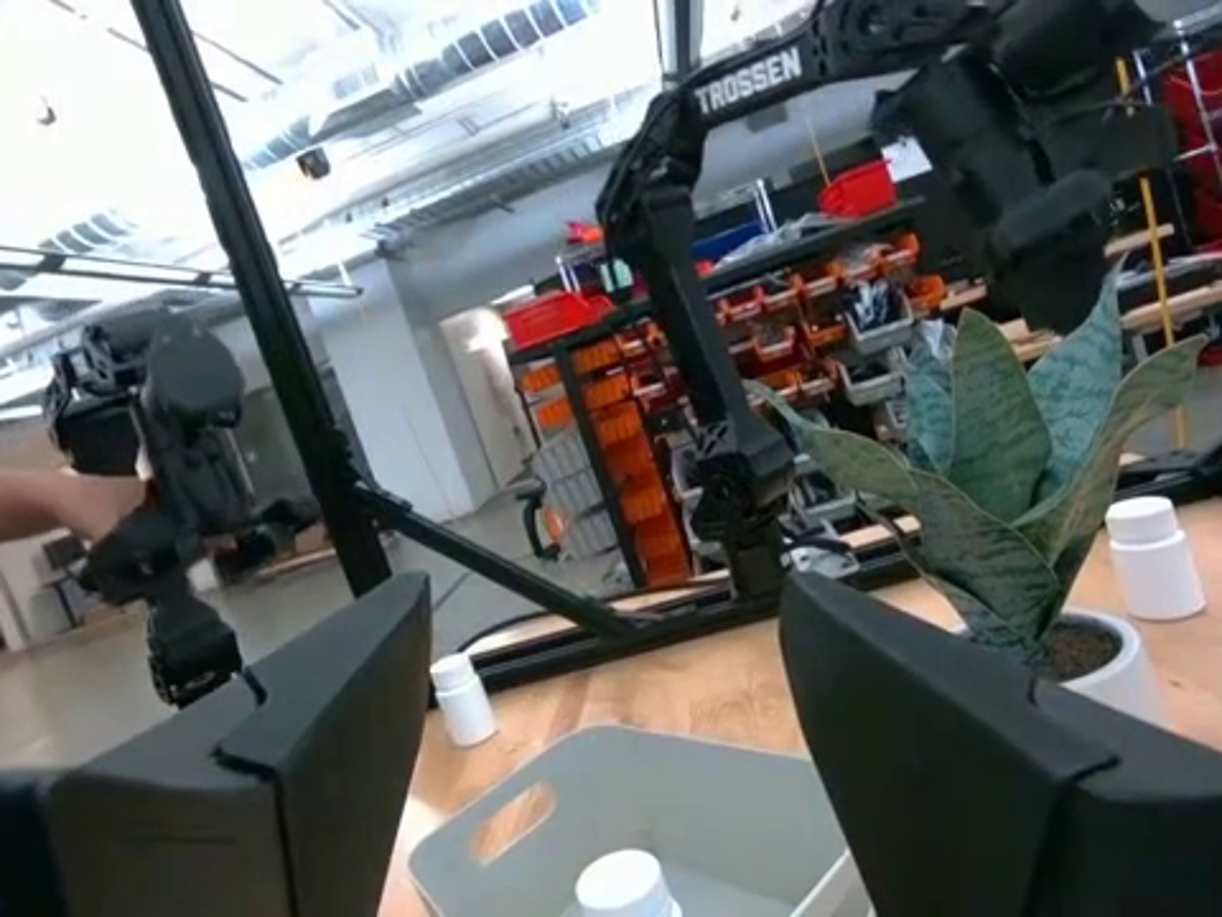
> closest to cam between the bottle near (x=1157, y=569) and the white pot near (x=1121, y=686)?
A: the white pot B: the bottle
A
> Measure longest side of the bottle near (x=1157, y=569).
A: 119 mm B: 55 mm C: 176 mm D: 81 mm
D
